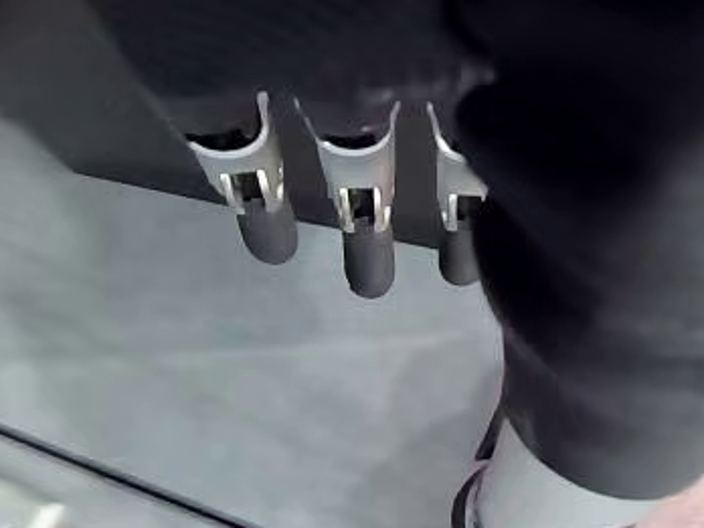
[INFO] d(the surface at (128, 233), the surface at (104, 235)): 2.3 cm.
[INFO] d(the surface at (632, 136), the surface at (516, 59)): 1.7 cm.
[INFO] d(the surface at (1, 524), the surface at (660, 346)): 45.7 cm.
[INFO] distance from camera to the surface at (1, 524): 41.8 cm.
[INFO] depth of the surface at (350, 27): 7.4 cm.
